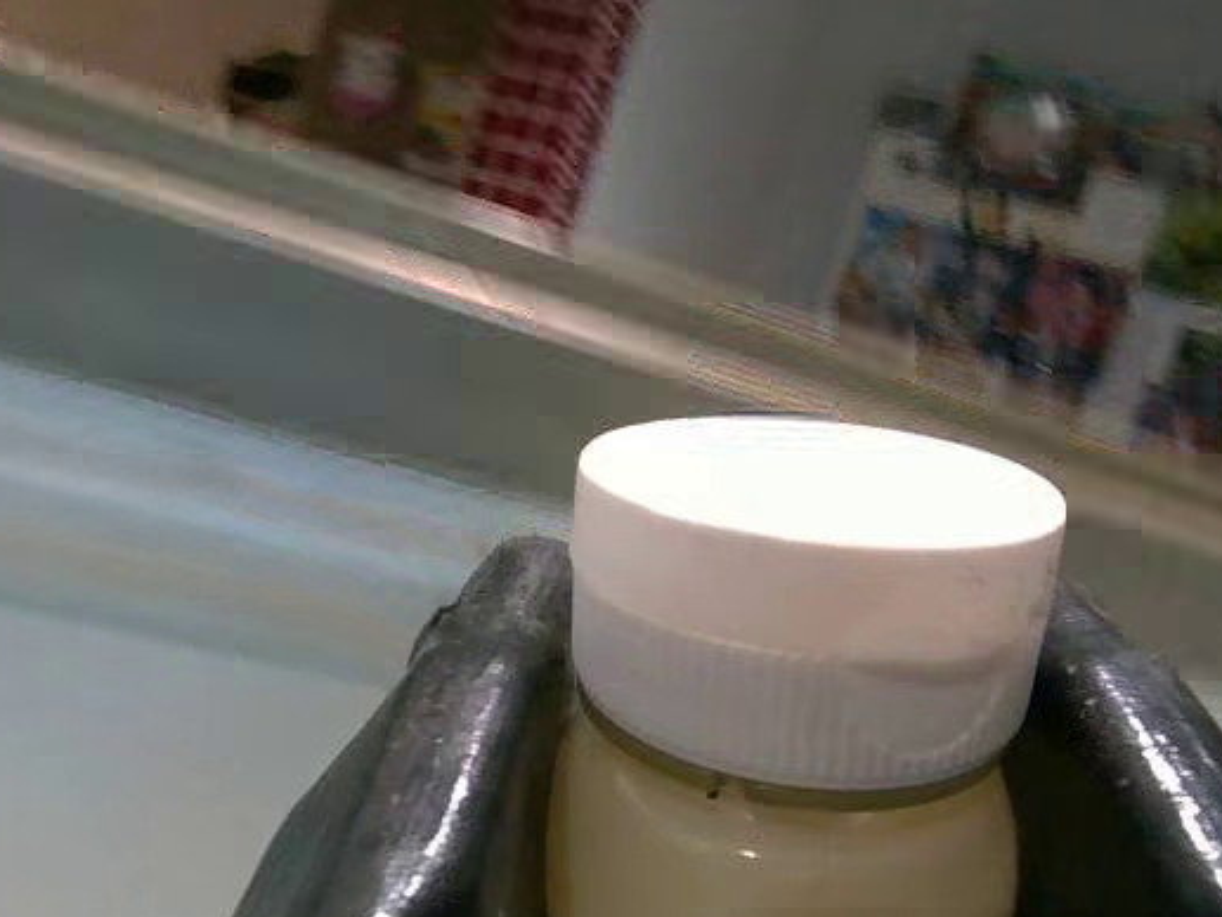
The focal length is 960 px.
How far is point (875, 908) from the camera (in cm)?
6.3
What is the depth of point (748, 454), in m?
0.07
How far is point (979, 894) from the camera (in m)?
0.07
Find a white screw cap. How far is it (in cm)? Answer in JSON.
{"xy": [811, 601], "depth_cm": 5.8}
